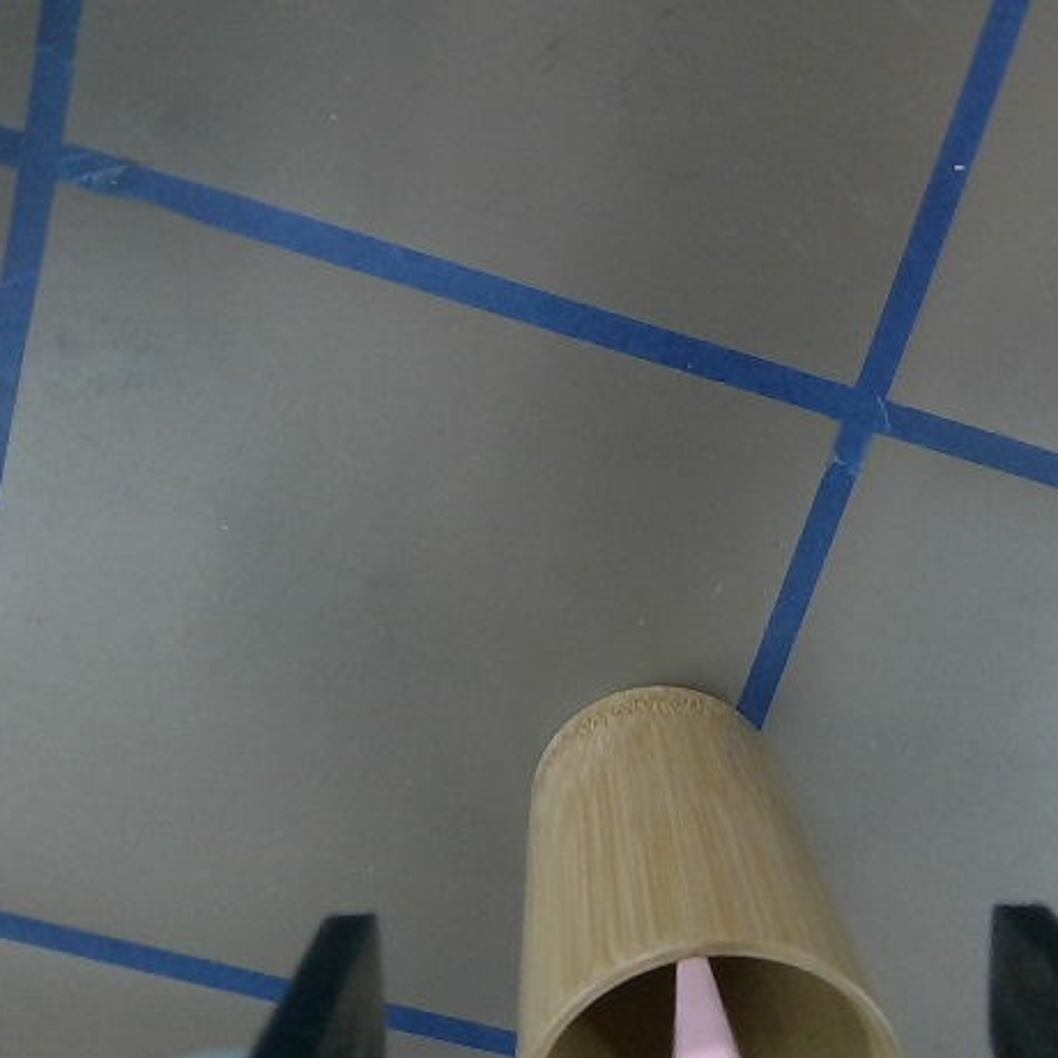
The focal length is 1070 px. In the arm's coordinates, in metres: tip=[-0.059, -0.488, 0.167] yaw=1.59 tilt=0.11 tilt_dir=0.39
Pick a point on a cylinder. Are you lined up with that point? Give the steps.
Cylinder: pixel (670, 856)
Spot straight below the gripper: (617, 624)
Gap right in the picture ≈ 0.006 m
Gap up in the picture ≈ -0.029 m
Picture right, in the arm's axes = (cos(yaw), sin(yaw)) = (cos(1.59), sin(1.59)) = (-0.019, 1.000)
Picture up, in the arm's axes = (-sin(yaw), cos(yaw)) = (-1.000, -0.019)
Move = gap right · picture right + gap up · picture up = 0.006 · (-0.019, 1.000) + (-0.029) · (-1.000, -0.019) = (0.029, 0.007) m
Target = tip + move = (-0.059, -0.488) + (0.029, 0.007) = (-0.030, -0.481) m
Length of the move = √(0.029² + 0.007²) = 0.030 m
Lined up (within 0.02 m)? 0.030 ≥ 0.02, so no
